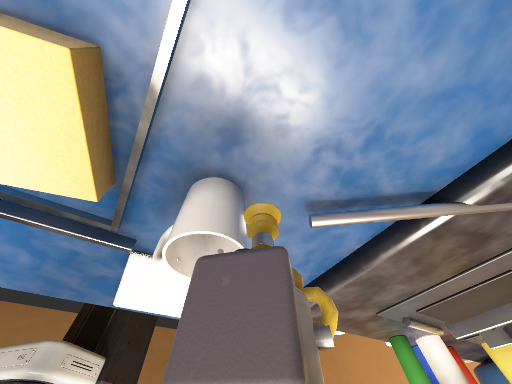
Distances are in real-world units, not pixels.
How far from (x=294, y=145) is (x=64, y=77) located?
0.185m

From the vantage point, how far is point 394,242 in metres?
0.279

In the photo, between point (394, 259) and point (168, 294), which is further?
point (168, 294)

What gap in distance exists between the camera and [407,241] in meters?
0.270

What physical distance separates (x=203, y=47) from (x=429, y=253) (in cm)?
36.9

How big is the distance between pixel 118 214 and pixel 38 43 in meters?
0.172

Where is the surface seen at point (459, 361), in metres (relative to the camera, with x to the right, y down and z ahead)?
(0.526, 0.438, 0.522)

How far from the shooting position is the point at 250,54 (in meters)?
0.160

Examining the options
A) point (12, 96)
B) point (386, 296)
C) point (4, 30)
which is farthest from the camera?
point (386, 296)

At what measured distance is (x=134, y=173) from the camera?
0.210m

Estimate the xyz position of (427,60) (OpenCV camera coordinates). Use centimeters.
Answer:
(14.2, -10.9, 16.7)

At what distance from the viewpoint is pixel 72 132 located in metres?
0.156

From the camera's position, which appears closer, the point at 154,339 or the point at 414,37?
the point at 414,37

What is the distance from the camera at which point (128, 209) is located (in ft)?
0.825

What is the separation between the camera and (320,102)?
0.184m

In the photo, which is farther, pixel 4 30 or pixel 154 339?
pixel 154 339

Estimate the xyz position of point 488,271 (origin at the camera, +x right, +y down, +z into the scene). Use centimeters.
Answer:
(35.7, 12.2, 31.0)

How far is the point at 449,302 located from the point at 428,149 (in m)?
0.324

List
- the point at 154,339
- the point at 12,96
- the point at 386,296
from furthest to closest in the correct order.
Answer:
the point at 154,339 → the point at 386,296 → the point at 12,96

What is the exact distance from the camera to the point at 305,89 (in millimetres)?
177

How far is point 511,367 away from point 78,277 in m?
0.959

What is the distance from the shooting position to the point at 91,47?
14.4 cm

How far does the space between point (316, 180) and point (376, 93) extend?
0.100m
